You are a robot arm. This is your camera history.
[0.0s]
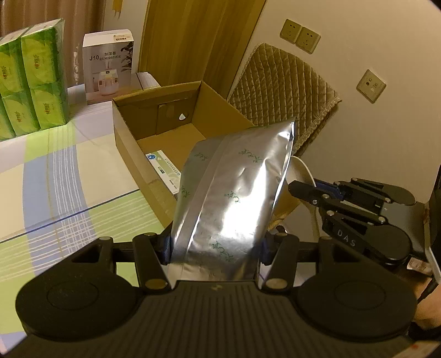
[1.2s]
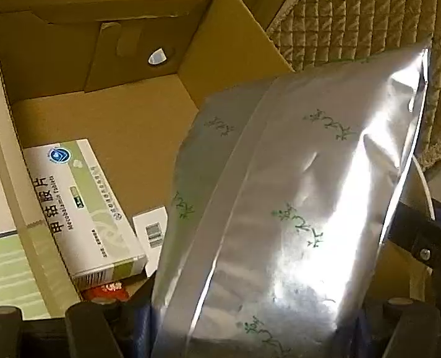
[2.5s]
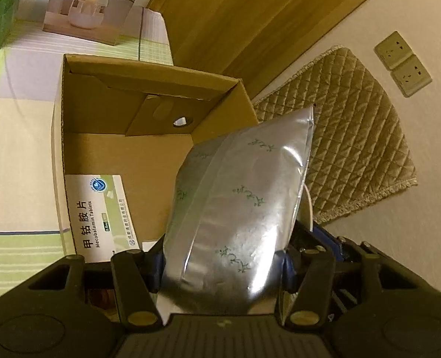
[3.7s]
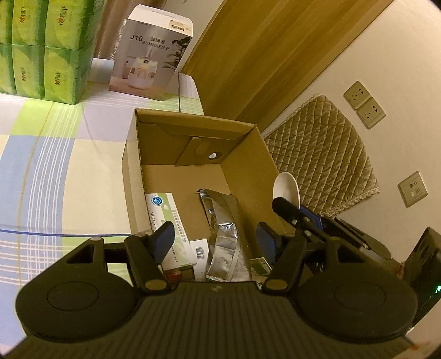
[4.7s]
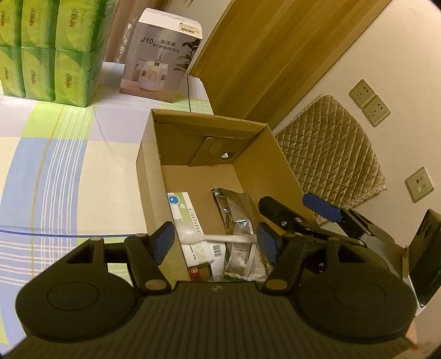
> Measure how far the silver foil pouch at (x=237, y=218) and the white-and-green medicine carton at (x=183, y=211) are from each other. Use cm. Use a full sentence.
From the silver foil pouch at (x=237, y=218) to the white-and-green medicine carton at (x=183, y=211) it is 8.2 centimetres.
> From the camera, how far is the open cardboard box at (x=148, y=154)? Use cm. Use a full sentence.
The open cardboard box at (x=148, y=154) sits 25.1 centimetres from the camera.
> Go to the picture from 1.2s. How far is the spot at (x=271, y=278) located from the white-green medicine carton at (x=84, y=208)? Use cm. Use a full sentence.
The Euclidean distance from the spot at (x=271, y=278) to the white-green medicine carton at (x=84, y=208) measures 23.4 centimetres.
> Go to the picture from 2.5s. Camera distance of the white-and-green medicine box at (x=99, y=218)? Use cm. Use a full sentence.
From where the picture was taken, the white-and-green medicine box at (x=99, y=218) is about 25.6 centimetres away.
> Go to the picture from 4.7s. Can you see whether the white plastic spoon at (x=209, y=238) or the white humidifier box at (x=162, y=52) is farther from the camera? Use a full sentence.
Out of the white plastic spoon at (x=209, y=238) and the white humidifier box at (x=162, y=52), the one further from the camera is the white humidifier box.
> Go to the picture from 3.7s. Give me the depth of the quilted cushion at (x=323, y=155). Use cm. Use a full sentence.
The picture puts the quilted cushion at (x=323, y=155) at a depth of 64.8 centimetres.
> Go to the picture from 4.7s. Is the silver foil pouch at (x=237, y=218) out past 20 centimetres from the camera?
Yes
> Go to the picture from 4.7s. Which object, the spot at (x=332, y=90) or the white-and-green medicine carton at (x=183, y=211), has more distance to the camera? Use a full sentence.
Of the pair the spot at (x=332, y=90) and the white-and-green medicine carton at (x=183, y=211), the one farther out is the spot at (x=332, y=90).
